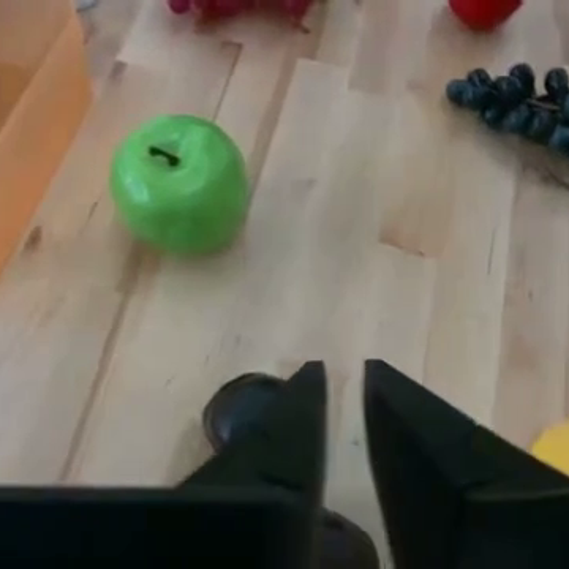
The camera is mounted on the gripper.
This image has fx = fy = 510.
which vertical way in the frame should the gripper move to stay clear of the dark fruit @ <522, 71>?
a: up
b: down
b

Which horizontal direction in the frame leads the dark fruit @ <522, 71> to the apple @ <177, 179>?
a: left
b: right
a

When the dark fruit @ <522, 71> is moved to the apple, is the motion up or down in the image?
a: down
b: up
a

